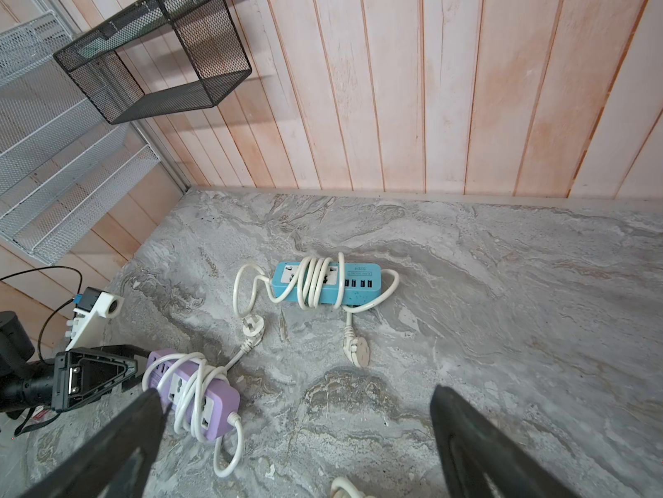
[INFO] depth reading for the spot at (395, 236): 49.3 cm.
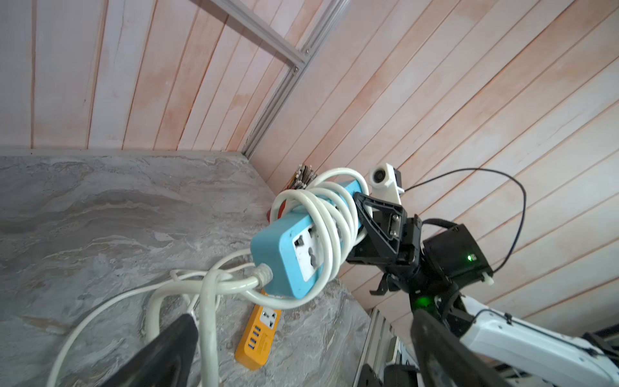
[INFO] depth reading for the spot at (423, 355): 8.7 cm.
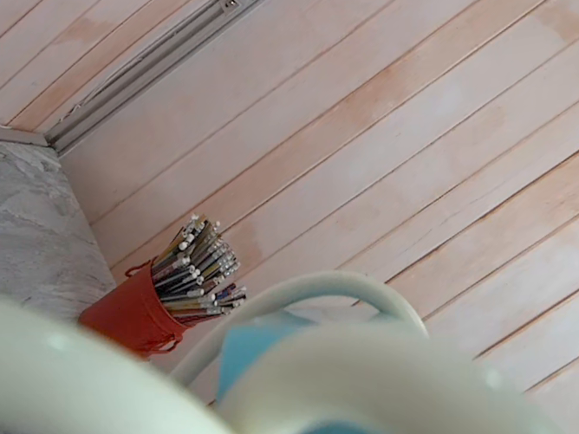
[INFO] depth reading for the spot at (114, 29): 79.6 cm.
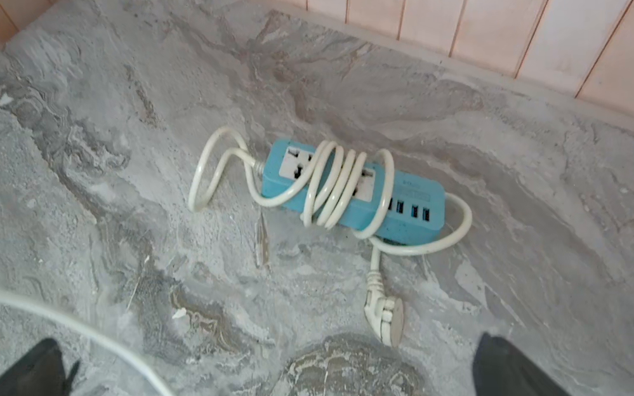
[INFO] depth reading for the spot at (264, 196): 40.1 cm.
